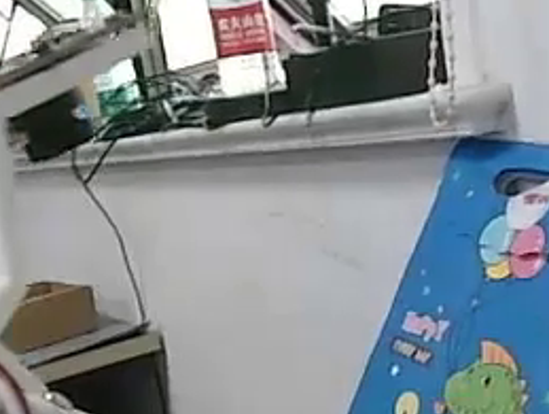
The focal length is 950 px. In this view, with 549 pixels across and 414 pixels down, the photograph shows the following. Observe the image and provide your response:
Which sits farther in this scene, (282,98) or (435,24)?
(282,98)

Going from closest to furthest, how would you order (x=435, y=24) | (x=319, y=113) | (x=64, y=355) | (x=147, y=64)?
(x=435, y=24) → (x=319, y=113) → (x=64, y=355) → (x=147, y=64)

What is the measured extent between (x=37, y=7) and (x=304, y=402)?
1427 mm

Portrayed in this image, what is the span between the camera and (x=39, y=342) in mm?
1300

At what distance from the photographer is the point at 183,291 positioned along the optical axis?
3.814 feet

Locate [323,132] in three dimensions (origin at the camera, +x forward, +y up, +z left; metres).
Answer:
(0.800, 0.061, -0.041)

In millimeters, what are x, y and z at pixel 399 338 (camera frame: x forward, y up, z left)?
(648, -90, -86)

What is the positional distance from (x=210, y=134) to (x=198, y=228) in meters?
0.152

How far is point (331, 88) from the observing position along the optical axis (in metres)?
0.808

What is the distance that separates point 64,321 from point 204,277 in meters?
0.301

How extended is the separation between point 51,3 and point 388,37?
1.416 metres

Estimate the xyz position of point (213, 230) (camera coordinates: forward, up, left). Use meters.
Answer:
(1.062, -0.026, 0.067)

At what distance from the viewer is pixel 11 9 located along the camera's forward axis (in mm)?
2263

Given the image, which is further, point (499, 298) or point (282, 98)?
point (282, 98)

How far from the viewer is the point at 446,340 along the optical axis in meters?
0.613

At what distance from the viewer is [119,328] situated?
4.297ft

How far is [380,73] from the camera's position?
2.482ft

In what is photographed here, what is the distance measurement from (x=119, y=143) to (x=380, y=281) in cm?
52.2

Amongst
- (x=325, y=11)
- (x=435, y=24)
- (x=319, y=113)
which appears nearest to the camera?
(x=435, y=24)

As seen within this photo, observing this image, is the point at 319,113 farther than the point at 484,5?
Yes

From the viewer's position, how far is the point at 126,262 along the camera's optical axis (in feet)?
4.292

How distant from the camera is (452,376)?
23.46 inches

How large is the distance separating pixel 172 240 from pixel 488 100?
0.595 meters
